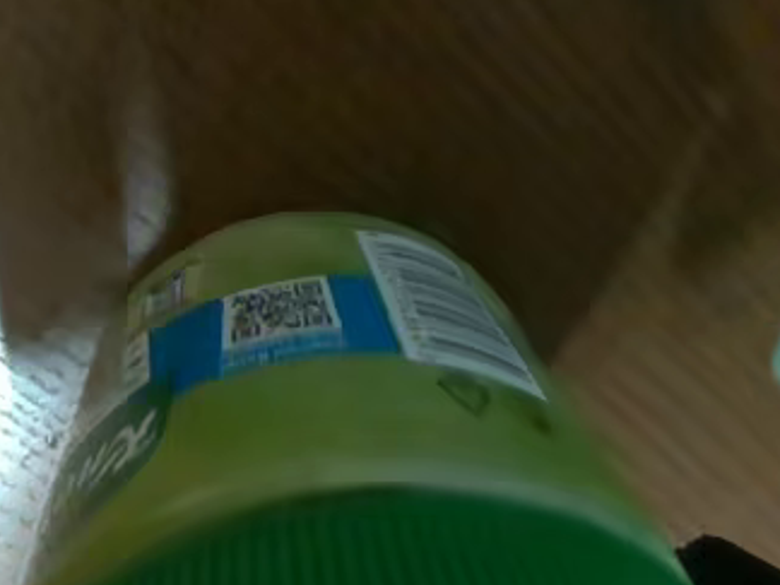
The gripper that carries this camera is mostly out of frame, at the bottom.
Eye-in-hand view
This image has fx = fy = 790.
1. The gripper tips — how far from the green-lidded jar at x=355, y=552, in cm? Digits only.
4.7
